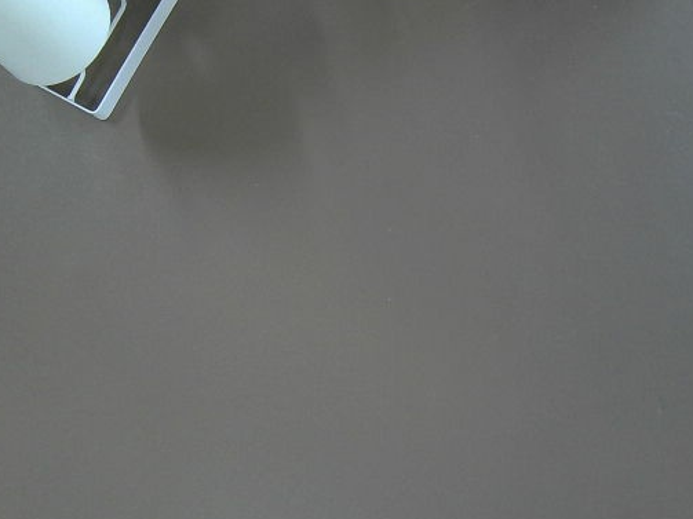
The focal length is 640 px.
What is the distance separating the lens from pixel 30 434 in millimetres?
455

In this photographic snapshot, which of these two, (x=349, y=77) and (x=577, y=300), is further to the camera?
(x=349, y=77)

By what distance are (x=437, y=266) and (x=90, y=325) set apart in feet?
0.80

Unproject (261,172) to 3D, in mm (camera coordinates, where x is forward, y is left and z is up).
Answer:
(452, 59, 61)

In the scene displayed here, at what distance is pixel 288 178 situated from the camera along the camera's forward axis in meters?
0.45

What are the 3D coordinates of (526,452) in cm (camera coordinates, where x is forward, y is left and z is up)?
(39.6, -11.3, -12.1)

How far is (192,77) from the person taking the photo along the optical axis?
471 mm

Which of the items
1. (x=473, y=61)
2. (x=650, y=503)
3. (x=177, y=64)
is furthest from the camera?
(x=177, y=64)

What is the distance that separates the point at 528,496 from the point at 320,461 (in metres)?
0.13

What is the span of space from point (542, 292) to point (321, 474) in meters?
0.18

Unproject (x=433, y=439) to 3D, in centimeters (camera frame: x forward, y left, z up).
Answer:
(40.7, -5.5, -11.5)

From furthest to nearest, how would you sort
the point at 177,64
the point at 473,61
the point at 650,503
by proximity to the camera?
the point at 177,64, the point at 473,61, the point at 650,503

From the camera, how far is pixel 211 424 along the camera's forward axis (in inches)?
17.06

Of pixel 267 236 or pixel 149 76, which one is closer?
pixel 267 236

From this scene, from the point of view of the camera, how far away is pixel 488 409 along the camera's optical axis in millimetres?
403

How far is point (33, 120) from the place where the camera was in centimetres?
48.8

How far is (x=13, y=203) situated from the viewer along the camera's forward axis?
482mm

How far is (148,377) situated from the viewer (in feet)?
1.46

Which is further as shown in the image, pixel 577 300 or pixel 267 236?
pixel 267 236

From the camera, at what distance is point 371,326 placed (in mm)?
424

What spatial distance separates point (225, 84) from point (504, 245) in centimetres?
22.9

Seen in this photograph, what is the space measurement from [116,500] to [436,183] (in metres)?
0.30

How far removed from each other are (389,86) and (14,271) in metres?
0.30
